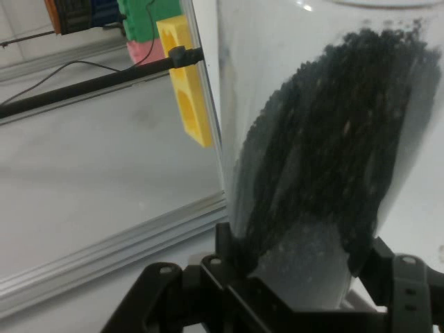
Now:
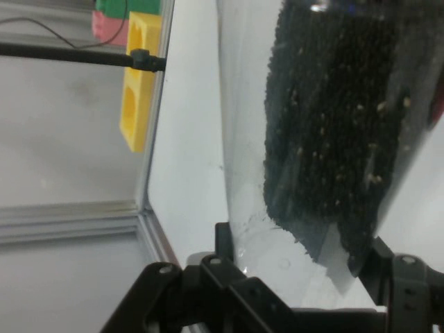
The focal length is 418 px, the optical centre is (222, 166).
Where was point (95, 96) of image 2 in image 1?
[155, 115]
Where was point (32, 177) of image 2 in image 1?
[128, 202]
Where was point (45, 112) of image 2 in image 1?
[119, 145]
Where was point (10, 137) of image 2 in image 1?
[98, 176]
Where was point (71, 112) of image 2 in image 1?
[140, 137]
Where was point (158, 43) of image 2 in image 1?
[190, 37]
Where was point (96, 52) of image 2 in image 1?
[139, 66]
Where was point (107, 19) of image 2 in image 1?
[140, 45]
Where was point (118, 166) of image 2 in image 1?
[197, 168]
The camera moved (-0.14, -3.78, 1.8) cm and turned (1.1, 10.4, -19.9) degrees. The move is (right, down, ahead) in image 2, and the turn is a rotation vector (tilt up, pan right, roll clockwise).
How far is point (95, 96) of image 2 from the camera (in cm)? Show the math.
Match in image 1: (155, 115)
Lens distortion: small
With the camera's turn undone = (155, 115) rotated by (-1.1, -10.4, 19.9) degrees = (97, 87)
Shift in y = 87 - 96 = -9 px, too small to triangulate
Depth ≈ 169.1 cm
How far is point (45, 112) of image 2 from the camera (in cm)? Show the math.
Match in image 1: (119, 145)
Lens distortion: small
With the camera's turn undone = (119, 145) rotated by (-1.1, -10.4, 19.9) degrees = (49, 102)
Shift in y = 102 - 112 = -10 px
Pixels from centre = 102 - 166 = -64 px
Depth = (focal length · move down - pixels from centre · move ahead) / shift = (418 · (-3.78) - (-64) · 1.8) / (-10) = (-1580.04 - (-115.2)) / (-10) = -1464.84 / (-10) = 146.5 cm
